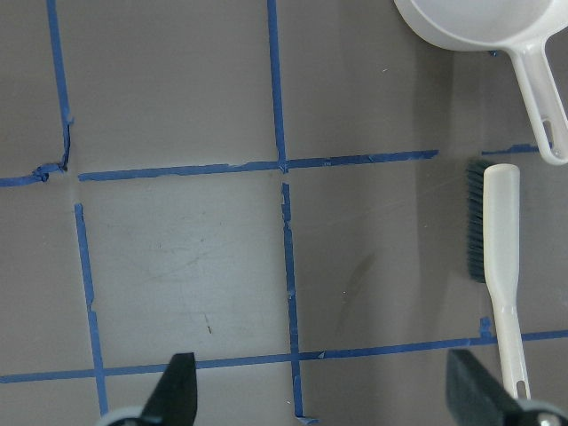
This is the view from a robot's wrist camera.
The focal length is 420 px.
So how far away from us is the surface at (437,325) in this picture (mm)?
Answer: 520 millimetres
So is the surface at (374,367) further from the camera than 240 millimetres, would you say? Answer yes or no.
Answer: yes
How far back from the lens is the surface at (84,236) (mm)?
Answer: 480 millimetres
the camera and the surface at (279,263) less than 1200 millimetres apart? Answer yes or no.
Answer: yes
